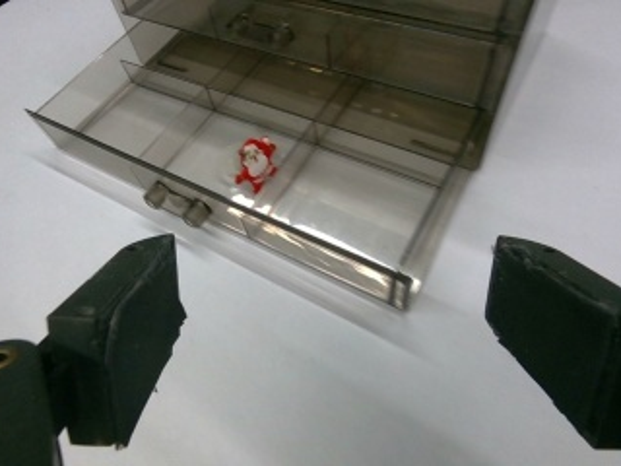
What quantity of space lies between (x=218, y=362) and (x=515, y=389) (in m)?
0.112

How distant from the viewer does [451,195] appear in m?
0.204

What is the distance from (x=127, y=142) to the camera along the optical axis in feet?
0.816

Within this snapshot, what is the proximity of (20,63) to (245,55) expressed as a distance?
0.593ft

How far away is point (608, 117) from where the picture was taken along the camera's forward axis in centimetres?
22.3

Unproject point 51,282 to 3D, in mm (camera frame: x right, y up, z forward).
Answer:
(-125, -24, 198)

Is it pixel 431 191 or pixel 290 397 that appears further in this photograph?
pixel 431 191

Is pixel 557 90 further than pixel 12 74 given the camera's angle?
No

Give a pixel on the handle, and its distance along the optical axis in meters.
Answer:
(177, 206), 0.204 meters

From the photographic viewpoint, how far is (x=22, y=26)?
343 millimetres

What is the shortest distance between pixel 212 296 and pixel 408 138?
12.9 centimetres

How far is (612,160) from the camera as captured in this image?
20.7cm

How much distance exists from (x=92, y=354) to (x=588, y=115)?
0.836ft

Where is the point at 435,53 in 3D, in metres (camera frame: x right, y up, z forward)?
(0.051, 0.073, 0.172)

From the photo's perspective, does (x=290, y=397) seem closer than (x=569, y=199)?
Yes

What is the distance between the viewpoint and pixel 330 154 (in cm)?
22.4

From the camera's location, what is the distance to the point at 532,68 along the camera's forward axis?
0.817 ft

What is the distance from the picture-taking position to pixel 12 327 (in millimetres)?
186
